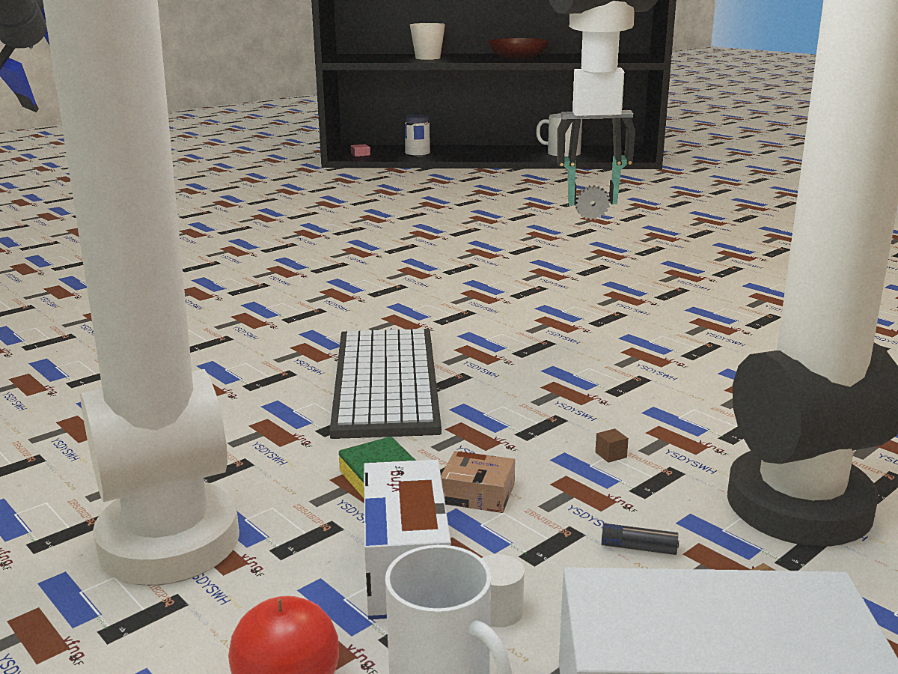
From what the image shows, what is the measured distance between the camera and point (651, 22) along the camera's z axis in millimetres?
2463

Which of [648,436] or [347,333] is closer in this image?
[648,436]

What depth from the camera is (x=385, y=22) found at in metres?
2.497

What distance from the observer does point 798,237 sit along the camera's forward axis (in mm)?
819

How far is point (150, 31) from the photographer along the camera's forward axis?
2.102ft

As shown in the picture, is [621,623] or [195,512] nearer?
[621,623]

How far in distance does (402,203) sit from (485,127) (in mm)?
626

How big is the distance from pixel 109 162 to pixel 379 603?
1.351 ft

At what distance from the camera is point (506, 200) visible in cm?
209.7

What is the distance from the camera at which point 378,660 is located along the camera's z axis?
73.5 cm

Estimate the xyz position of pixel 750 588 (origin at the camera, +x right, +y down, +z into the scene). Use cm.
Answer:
(22.0, 18.4, 67.0)

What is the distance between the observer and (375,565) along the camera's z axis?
0.758m

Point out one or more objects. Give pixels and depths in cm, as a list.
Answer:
- box (478,481): 92.2 cm

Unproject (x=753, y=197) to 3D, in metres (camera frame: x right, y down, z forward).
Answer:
(0.700, -0.321, 2.109)

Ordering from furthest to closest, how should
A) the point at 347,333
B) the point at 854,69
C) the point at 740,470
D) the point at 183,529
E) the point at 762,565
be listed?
the point at 347,333 → the point at 740,470 → the point at 183,529 → the point at 762,565 → the point at 854,69

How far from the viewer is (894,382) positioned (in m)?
0.849

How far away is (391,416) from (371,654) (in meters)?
0.379

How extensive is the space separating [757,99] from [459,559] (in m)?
3.218
